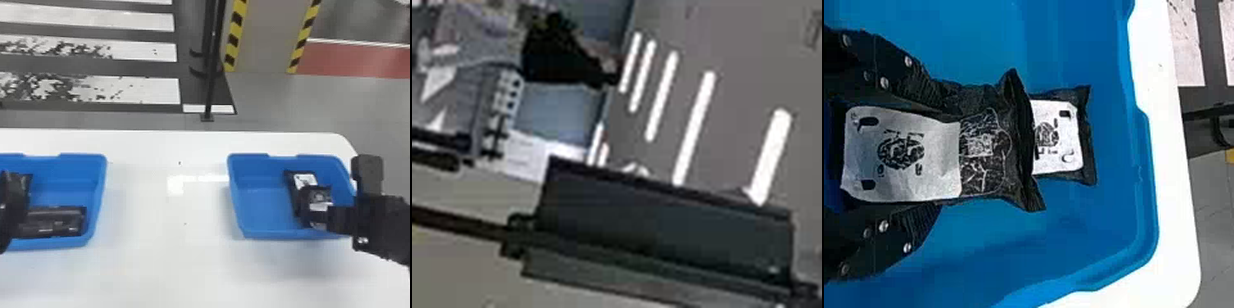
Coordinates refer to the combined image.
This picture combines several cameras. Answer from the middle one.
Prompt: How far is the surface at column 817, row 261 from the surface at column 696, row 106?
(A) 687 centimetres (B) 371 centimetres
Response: B

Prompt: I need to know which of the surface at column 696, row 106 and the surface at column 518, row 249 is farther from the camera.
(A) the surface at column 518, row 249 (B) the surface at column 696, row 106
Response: B

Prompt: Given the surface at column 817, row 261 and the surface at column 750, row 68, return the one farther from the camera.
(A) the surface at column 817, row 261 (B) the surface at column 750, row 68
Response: B

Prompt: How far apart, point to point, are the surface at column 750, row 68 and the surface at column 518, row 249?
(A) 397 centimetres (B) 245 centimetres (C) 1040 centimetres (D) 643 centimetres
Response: A

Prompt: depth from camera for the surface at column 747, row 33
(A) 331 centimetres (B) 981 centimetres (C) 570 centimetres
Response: C

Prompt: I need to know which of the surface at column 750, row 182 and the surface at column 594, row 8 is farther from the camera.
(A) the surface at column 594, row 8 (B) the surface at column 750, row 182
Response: A

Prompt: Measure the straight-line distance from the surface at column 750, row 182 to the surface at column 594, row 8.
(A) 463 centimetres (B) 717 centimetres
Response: B

